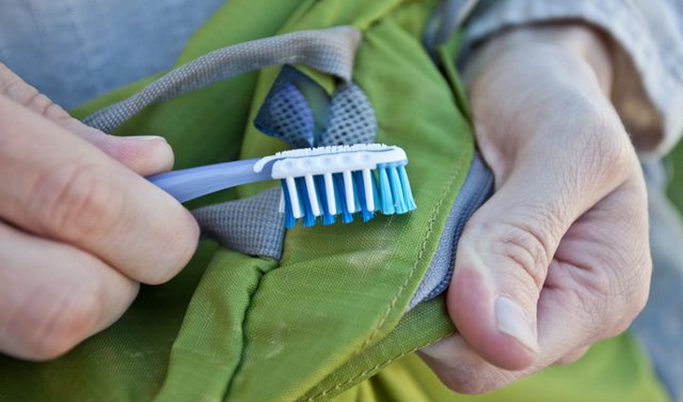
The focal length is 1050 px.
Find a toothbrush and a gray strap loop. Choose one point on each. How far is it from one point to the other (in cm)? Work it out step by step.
Toothbrush: pixel (311, 181), depth ~ 23.3 cm
Gray strap loop: pixel (239, 62), depth ~ 26.0 cm
Offset across the image ~ 3.5 cm
Depth offset = 26.0 - 23.3 = 2.7 cm
Distance = sqrt(offset across the image**2 + depth offset**2) = sqrt(3.5**2 + 2.7**2) = 4.4 cm
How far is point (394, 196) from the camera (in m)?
0.240
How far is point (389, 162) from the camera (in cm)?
23.7
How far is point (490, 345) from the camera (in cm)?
23.0
